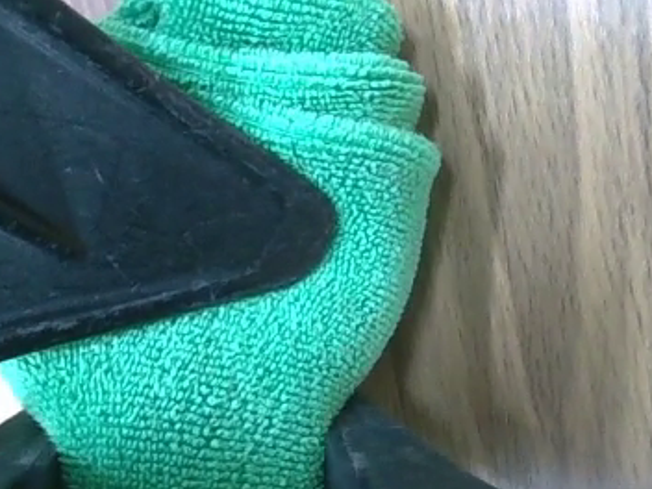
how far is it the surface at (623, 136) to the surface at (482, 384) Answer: 4.9cm
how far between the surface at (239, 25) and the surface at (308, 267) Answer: 3.6cm
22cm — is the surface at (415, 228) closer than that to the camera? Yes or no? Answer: yes
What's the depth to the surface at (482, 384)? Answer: 13.4cm
